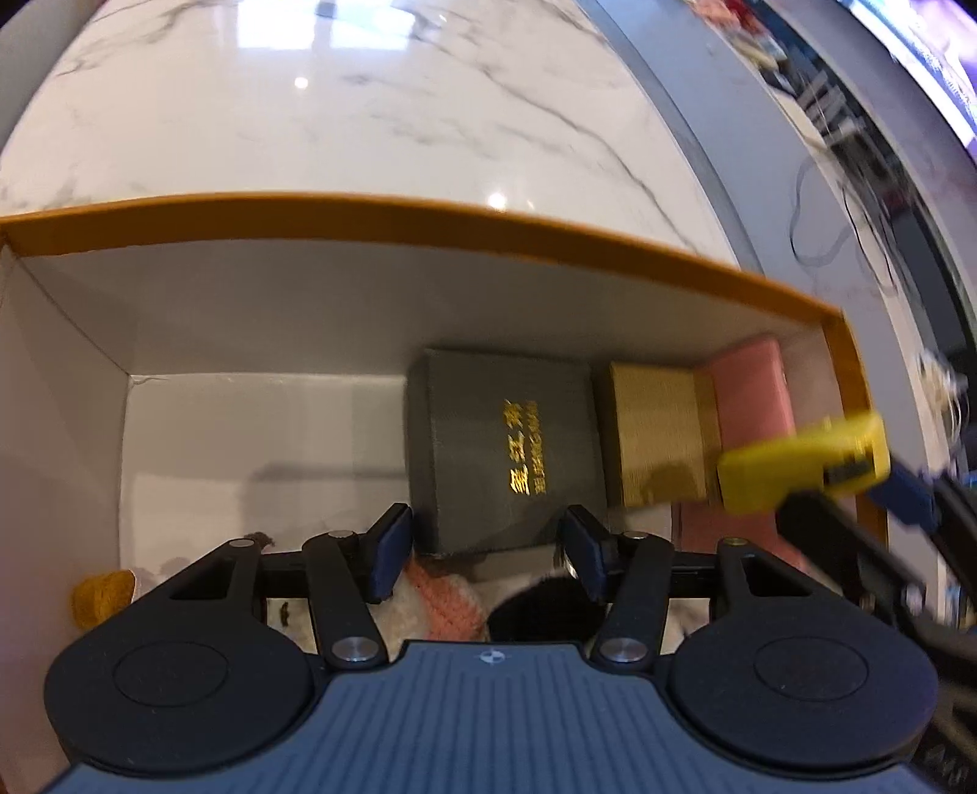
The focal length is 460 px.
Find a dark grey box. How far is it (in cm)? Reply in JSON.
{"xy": [504, 447], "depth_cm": 16.5}
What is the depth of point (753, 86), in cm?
87.0
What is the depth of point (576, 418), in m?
0.180
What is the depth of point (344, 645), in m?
0.061
